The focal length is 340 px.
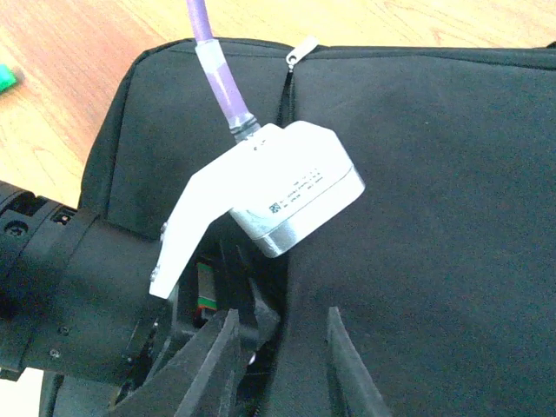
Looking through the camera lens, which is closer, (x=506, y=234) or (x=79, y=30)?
(x=506, y=234)

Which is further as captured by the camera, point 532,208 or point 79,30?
point 79,30

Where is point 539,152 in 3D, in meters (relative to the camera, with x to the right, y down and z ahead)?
(0.133, -0.028, 0.171)

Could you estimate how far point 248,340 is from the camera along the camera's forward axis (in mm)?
110

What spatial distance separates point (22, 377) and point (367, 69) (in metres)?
0.312

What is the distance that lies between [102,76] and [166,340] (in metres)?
0.337

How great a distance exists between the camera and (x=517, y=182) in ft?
0.545

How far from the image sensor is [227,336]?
0.086 m

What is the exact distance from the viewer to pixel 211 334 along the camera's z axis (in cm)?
7.8

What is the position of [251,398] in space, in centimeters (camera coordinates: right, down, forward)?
(-1.1, 8.0, 14.2)

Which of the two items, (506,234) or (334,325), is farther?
(506,234)

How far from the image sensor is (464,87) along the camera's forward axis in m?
0.189

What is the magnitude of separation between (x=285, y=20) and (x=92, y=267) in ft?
1.093

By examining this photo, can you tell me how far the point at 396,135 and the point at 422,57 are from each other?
6.0 centimetres

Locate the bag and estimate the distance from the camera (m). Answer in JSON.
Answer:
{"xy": [452, 217], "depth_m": 0.160}

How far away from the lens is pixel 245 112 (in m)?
0.136

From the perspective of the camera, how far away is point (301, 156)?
0.101 metres

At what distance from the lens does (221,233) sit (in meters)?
0.170
